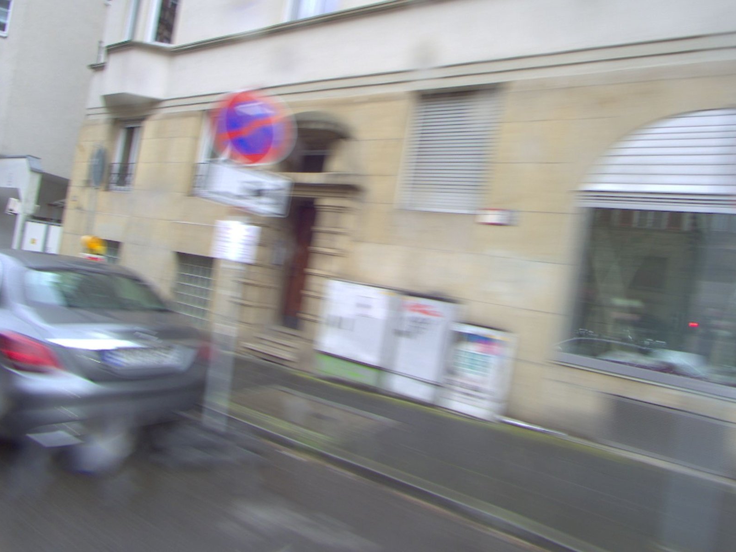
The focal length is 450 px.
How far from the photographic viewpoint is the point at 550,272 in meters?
5.59

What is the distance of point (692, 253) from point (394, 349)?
3734 millimetres

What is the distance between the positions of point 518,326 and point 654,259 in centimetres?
177

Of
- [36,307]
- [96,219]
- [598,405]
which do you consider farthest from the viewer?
[96,219]

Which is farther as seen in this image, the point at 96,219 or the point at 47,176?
the point at 47,176

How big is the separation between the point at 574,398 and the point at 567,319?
900 mm

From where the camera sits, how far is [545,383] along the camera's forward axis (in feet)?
18.0

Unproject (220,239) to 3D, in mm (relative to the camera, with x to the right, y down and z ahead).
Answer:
(-2872, -673, 8867)

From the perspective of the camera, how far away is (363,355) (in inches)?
252

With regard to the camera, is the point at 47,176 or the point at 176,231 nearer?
the point at 176,231

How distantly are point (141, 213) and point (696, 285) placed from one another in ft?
34.0

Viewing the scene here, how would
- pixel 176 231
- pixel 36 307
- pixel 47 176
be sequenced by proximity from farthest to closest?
pixel 47 176 > pixel 176 231 > pixel 36 307

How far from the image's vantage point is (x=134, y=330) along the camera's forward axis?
338 cm

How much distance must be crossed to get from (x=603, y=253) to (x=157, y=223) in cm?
875

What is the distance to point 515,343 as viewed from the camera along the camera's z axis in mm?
5725

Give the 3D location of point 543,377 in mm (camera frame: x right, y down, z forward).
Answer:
(2142, 1200, 5498)

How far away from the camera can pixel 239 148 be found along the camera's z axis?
373 centimetres

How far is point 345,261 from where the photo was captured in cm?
723

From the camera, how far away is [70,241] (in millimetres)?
11853

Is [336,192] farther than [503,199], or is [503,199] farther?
[336,192]

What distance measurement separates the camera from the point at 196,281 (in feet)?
31.0

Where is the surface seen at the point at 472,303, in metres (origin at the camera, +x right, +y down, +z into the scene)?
(1.40, 0.36, 6.08)

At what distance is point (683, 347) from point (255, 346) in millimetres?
6299
